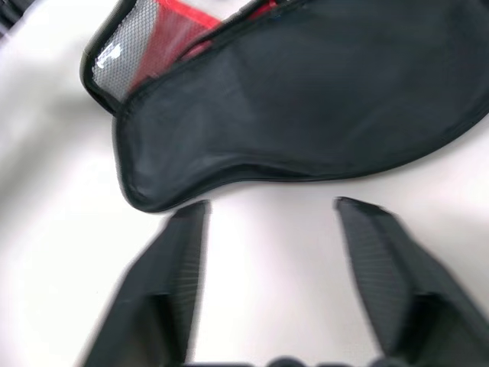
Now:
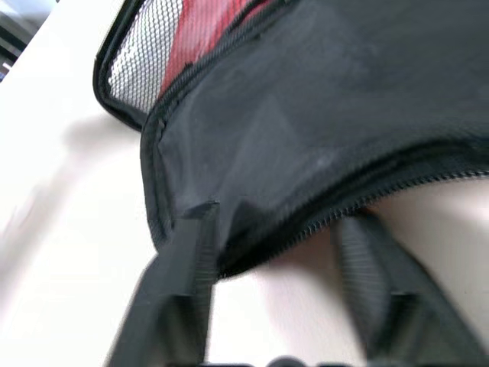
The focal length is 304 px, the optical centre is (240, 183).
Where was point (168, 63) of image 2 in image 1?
[137, 65]
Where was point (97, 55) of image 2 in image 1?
[85, 49]
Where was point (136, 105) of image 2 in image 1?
[111, 93]
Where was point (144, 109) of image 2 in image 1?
[117, 97]
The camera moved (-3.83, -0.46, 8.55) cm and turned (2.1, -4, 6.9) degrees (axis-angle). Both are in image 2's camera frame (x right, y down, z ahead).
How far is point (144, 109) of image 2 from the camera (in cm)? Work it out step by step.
Same point in image 1: (117, 97)
Lens distortion: small
Without the rotation = (117, 97) rotated by (-2.1, 4, -6.9) degrees = (134, 125)
Shift in y = 125 − 109 = 16 px
Pixels from centre = 125 − 183 = -58 px
Depth = (focal length × move down − pixels from centre × move ahead) / shift = (304 × (-0.46) − (-58) × 8.55) / 16 = (-139.84 − (-495.9)) / 16 = 356.06 / 16 = 22.3 cm
